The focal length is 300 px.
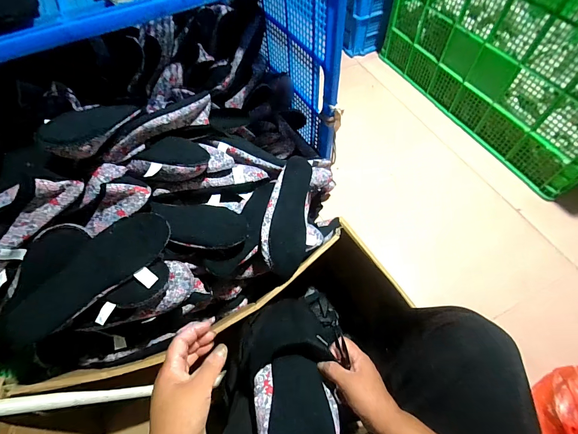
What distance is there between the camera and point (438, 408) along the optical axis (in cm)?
42.2

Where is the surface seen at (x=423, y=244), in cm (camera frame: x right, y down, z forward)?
(72.0, 14.5, 158.4)

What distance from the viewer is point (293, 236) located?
2.016 ft

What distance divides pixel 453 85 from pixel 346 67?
533 millimetres

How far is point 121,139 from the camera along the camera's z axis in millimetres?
531

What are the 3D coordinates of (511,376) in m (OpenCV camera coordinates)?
(0.298, 0.213, 0.398)

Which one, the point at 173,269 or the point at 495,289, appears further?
the point at 495,289

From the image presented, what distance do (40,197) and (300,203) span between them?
17.74 inches

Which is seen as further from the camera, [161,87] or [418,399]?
[161,87]

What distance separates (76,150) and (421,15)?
143.6cm

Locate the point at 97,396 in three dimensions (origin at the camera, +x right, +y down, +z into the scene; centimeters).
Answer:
(-36.7, 34.5, 56.8)

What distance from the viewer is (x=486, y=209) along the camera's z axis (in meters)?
1.218

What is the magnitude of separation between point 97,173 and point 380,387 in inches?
21.82

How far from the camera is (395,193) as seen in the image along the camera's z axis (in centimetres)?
162.3

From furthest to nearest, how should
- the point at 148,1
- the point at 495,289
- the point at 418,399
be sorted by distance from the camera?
1. the point at 495,289
2. the point at 148,1
3. the point at 418,399

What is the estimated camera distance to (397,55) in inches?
57.86

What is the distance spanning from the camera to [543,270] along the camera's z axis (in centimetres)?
104.8

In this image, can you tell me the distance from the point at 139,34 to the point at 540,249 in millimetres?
1430

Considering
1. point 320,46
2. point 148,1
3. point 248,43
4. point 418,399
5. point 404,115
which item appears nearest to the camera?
point 418,399

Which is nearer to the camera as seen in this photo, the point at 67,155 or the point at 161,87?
the point at 67,155

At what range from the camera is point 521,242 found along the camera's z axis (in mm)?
1102

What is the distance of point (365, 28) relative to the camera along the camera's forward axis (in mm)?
1489

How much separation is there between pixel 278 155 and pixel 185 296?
2.018ft
